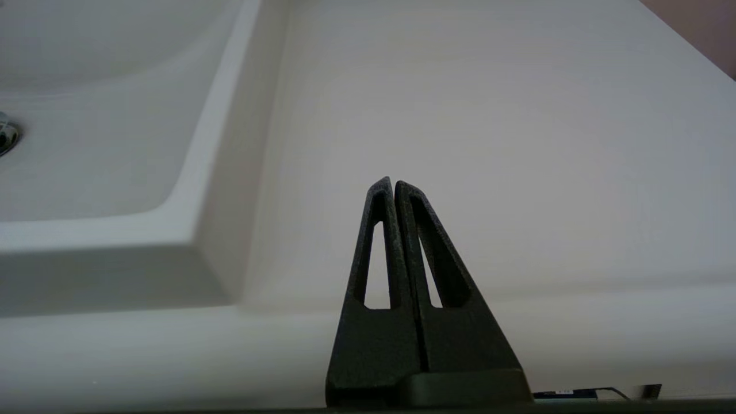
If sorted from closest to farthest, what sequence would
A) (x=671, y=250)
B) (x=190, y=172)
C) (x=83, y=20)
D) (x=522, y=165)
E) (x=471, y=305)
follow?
(x=471, y=305), (x=190, y=172), (x=671, y=250), (x=522, y=165), (x=83, y=20)

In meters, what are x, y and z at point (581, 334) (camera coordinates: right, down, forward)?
(0.107, 0.064, 0.186)

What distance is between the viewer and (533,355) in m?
0.18

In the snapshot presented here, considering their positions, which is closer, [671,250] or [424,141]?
[671,250]

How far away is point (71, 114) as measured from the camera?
1.241 feet

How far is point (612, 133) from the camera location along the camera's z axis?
0.28m

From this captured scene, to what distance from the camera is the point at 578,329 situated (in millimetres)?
187

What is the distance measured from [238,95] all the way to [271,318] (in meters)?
0.13

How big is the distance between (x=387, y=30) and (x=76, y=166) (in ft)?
1.07

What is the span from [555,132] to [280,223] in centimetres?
21.9

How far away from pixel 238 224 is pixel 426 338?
0.555 ft

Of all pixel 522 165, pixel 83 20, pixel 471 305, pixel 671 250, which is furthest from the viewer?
pixel 83 20

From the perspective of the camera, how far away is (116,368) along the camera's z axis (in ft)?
0.59

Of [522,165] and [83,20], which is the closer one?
[522,165]

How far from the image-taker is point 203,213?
0.17 metres

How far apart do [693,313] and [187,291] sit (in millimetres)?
262

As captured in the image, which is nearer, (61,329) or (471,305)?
(471,305)

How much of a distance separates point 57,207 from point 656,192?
1.488 ft

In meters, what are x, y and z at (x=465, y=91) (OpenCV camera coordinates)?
(0.083, -0.101, 0.322)

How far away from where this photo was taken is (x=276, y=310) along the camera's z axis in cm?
20.3

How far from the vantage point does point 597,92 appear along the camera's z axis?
0.31 metres

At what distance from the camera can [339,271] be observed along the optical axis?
8.66 inches

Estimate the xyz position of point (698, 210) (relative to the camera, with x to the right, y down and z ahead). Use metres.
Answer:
(0.215, 0.001, 0.238)
